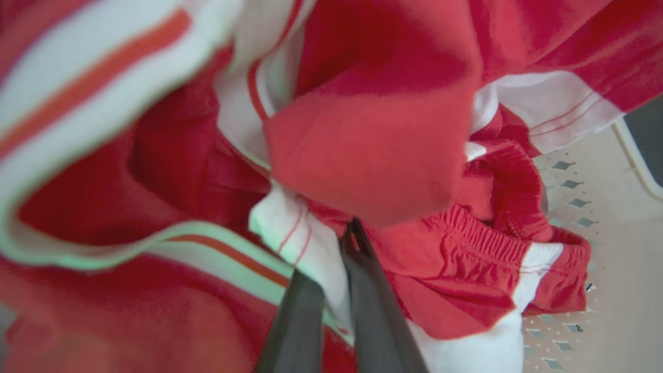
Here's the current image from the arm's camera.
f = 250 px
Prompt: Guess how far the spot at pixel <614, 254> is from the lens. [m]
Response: 0.130

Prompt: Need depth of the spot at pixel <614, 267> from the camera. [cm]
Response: 12.9

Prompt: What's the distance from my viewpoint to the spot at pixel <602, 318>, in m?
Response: 0.123

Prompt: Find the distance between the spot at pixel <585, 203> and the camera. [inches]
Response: 5.6

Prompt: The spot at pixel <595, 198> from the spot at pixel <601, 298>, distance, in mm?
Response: 55

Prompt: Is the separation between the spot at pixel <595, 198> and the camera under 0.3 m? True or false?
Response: True

